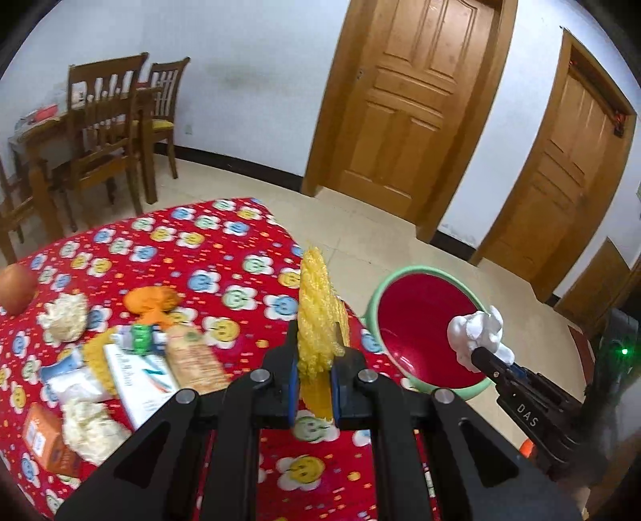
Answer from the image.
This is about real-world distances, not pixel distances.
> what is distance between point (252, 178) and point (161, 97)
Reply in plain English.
Best guess: 979 millimeters.
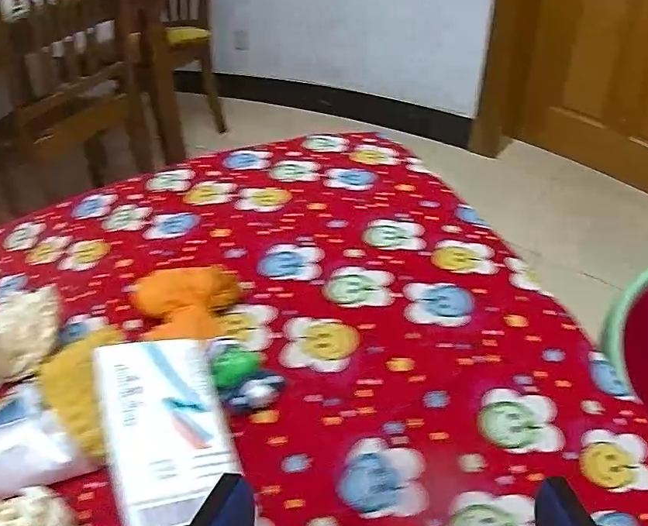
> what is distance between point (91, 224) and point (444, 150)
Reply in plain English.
Best guess: 1513 millimeters.
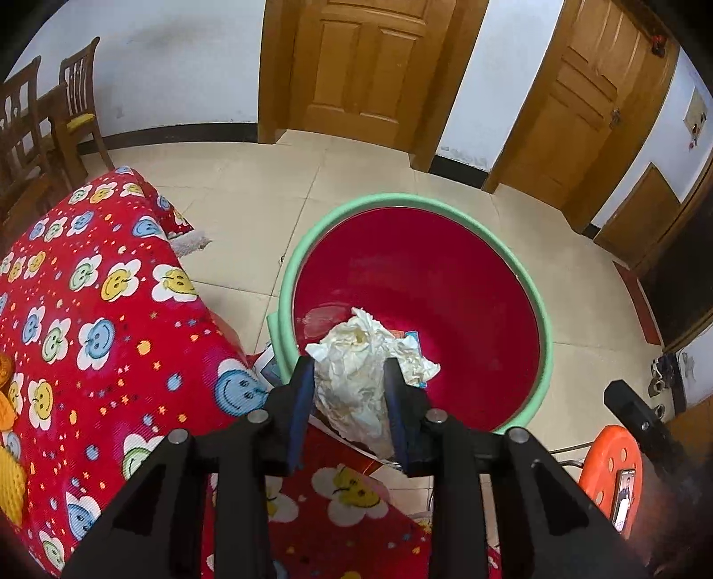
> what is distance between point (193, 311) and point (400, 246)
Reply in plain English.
Best guess: 233 millimeters.
